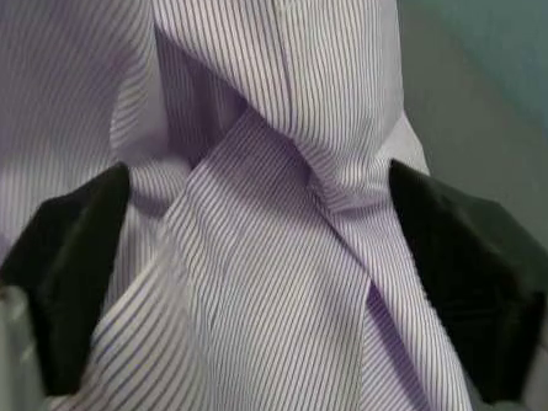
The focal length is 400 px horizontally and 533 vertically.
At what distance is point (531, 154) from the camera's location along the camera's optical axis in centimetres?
42.7

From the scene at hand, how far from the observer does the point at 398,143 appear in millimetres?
211

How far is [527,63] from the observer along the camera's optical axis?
458 mm

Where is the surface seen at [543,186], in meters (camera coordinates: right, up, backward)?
(0.246, 0.014, -0.402)

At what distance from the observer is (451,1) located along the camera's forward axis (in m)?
0.459

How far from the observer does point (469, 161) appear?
34.3cm

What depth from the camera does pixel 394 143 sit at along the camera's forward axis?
0.209 metres

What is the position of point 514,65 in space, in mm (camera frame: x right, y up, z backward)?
(256, 114, -464)

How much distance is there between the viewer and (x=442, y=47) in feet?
1.478

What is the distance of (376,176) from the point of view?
0.654 feet

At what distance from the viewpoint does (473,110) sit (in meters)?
0.401
